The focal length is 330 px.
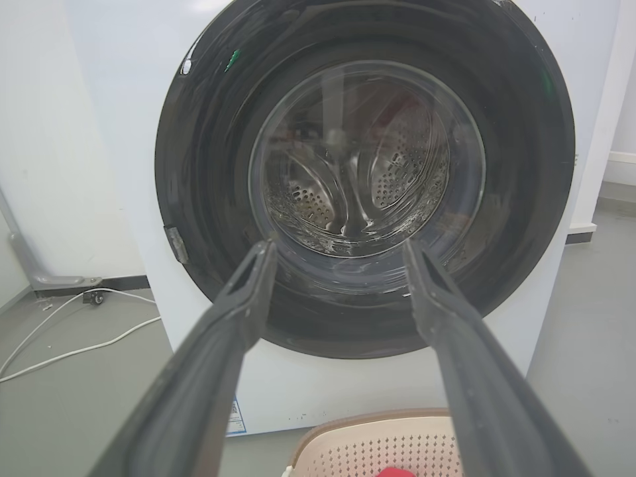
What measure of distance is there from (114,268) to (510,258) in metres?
1.151

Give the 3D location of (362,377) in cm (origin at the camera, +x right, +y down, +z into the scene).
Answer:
(7.6, 23.8, 55.6)

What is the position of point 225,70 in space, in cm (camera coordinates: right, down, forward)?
(-9.2, -16.8, 32.6)

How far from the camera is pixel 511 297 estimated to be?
493mm

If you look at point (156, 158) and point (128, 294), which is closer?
point (156, 158)

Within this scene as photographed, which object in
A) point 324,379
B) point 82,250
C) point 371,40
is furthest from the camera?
point 82,250

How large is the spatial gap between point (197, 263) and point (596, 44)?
54.6cm

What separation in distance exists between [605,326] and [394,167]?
0.797 m

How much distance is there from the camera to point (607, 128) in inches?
37.81

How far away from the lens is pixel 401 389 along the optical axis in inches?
22.68

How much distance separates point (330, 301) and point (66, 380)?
30.21 inches

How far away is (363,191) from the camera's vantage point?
46.3 centimetres

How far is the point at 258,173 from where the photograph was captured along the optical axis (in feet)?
1.370

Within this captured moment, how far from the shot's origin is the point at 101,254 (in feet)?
3.551

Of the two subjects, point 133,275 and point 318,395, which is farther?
point 133,275

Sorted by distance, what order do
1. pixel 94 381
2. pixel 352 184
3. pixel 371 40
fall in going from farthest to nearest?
pixel 94 381, pixel 352 184, pixel 371 40

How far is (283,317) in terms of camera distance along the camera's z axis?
0.460m

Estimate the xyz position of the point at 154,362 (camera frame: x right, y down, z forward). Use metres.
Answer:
(-0.407, 0.310, 0.847)

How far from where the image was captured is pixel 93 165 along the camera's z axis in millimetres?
948

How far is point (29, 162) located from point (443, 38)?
3.699ft

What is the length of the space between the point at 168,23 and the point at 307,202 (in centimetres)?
25.5

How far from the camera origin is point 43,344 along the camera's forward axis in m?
0.953
